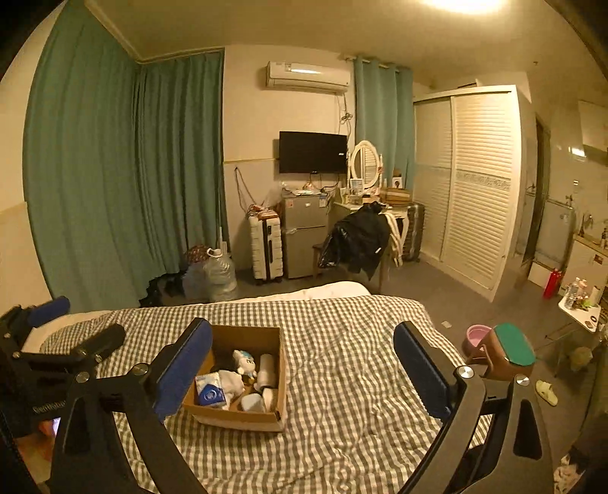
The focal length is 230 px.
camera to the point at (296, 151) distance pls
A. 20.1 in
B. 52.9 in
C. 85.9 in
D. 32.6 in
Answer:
C
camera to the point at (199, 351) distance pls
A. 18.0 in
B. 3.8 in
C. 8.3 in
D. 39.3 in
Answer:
B
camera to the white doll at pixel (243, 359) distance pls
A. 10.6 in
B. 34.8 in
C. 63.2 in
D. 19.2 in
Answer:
D
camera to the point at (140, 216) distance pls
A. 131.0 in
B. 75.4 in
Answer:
B
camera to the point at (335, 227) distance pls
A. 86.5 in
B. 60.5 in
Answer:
B
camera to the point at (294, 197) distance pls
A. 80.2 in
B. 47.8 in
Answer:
A
